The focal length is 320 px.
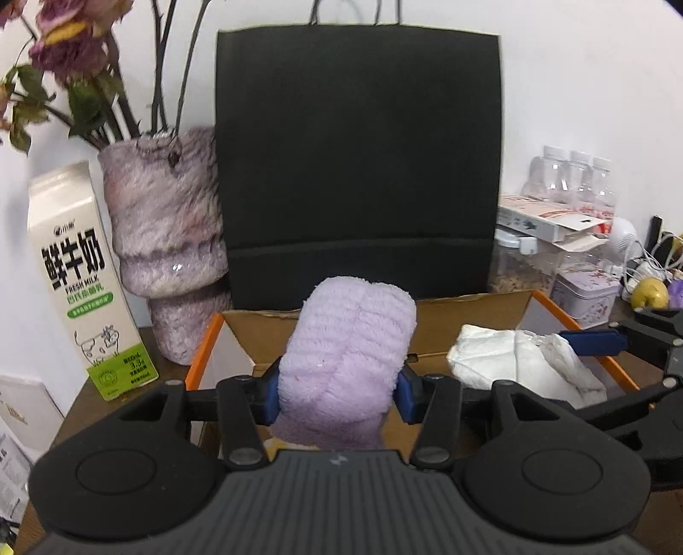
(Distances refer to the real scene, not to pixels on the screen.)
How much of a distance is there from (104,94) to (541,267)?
474 mm

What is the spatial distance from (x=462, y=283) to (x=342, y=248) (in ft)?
0.408

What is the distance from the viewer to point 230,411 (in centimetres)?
8.0

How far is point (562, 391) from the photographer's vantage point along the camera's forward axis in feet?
0.488

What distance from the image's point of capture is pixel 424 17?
27.6cm

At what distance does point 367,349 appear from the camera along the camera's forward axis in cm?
12.3

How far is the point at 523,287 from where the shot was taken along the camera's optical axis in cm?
32.2

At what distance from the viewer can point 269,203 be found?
0.258 metres

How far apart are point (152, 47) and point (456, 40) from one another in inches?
13.42

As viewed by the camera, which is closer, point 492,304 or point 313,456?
point 313,456

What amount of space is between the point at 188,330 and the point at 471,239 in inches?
11.60

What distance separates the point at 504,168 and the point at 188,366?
470 millimetres

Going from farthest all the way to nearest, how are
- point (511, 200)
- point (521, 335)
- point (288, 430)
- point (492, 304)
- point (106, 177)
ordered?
1. point (511, 200)
2. point (492, 304)
3. point (106, 177)
4. point (521, 335)
5. point (288, 430)

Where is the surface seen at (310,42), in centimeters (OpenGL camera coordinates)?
(-2.4, 19.8, -20.5)

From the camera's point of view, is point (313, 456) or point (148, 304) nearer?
point (313, 456)

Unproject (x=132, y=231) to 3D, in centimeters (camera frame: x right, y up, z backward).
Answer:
(-18.0, 4.6, -23.2)

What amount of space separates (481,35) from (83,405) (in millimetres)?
537

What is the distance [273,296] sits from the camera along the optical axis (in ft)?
0.949

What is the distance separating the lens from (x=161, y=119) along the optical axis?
20.6 cm

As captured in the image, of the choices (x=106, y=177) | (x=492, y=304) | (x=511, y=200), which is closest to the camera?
(x=106, y=177)

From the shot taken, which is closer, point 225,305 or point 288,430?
point 288,430

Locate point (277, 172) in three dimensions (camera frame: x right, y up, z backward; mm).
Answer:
(-51, 92, -248)

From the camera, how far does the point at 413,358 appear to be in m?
0.316
